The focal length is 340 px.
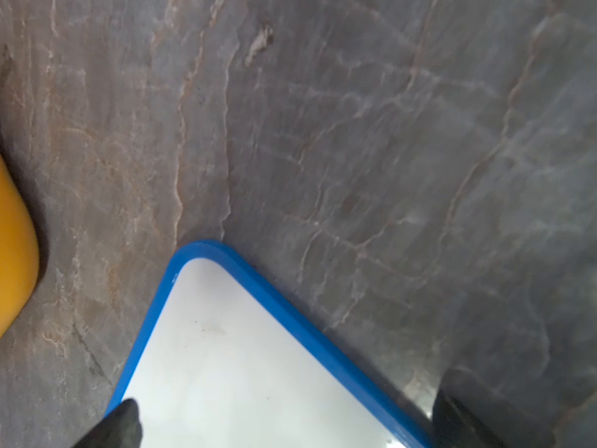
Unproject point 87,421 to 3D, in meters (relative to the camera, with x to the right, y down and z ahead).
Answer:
(-0.122, 0.106, 0.189)

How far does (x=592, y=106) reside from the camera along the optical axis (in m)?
0.072

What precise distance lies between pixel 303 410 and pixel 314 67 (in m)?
0.101

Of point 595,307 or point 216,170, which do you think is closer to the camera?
point 595,307

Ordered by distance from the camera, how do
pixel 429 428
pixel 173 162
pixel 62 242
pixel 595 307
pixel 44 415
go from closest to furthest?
1. pixel 595 307
2. pixel 429 428
3. pixel 173 162
4. pixel 62 242
5. pixel 44 415

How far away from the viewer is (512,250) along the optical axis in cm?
8.3

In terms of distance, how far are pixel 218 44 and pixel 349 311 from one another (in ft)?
0.290

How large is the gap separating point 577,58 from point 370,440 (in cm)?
10.6

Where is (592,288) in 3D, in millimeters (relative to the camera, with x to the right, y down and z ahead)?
(65, 13, 77)

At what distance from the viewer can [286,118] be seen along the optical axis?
0.102 metres

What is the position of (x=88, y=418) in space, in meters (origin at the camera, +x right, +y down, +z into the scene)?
(-0.121, 0.104, 0.187)

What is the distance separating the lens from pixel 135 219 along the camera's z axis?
0.455 ft

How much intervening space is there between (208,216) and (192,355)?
0.178 feet

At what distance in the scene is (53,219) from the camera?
163 mm

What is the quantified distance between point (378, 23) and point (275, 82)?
32 mm

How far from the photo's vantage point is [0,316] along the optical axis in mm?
158

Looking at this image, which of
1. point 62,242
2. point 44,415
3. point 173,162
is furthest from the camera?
point 44,415

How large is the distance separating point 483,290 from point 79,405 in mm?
217

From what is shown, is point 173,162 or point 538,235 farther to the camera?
point 173,162

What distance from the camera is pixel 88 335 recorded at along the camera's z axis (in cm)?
17.1

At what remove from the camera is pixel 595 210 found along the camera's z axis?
7.5 centimetres

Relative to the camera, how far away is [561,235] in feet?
0.256

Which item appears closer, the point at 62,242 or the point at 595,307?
the point at 595,307
